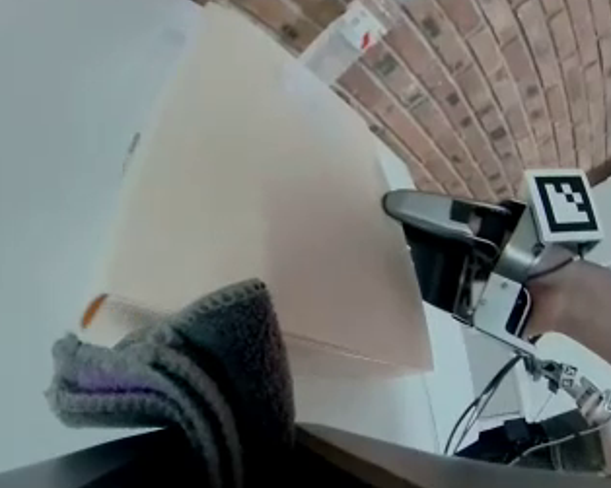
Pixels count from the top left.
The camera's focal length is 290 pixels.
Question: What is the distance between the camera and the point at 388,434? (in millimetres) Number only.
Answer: 258

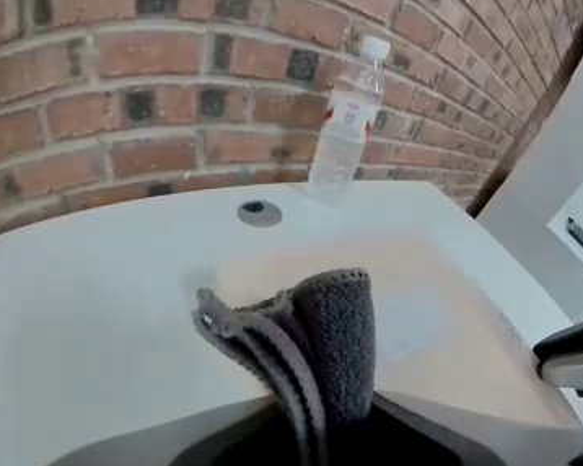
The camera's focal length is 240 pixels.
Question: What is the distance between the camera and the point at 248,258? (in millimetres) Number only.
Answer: 268

